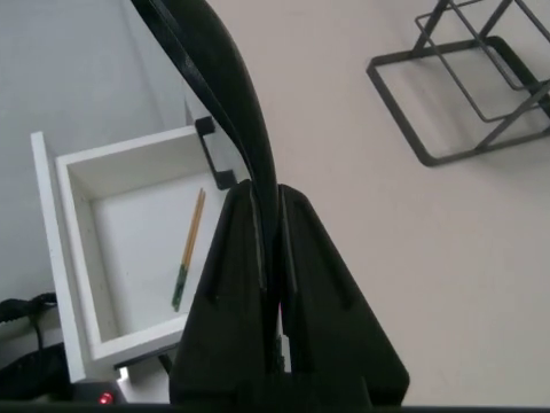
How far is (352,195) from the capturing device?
0.31 metres

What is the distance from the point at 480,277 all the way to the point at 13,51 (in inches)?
61.80

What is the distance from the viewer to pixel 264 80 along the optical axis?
0.35m

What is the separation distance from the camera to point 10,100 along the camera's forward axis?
45.83 inches

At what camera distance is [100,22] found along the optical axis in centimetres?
133.5

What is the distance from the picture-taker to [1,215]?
1.02m

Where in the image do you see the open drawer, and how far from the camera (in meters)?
(61, 264), 0.471 meters

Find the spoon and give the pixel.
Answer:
(215, 79)

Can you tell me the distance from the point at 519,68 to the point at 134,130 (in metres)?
1.04

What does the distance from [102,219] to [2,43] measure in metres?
1.07

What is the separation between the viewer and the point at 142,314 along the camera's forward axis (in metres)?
0.62

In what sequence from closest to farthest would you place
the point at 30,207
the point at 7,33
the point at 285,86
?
1. the point at 285,86
2. the point at 30,207
3. the point at 7,33

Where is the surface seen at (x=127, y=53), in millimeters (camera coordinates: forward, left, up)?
(1291, 530, 552)

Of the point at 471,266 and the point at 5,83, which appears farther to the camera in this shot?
the point at 5,83

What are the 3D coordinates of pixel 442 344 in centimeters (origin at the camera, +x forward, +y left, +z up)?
(27.4, -11.7, -9.7)

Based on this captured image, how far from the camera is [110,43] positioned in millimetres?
1300

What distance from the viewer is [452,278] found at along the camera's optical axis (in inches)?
11.79

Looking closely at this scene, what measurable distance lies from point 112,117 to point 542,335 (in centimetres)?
121.0

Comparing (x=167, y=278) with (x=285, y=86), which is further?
(x=167, y=278)
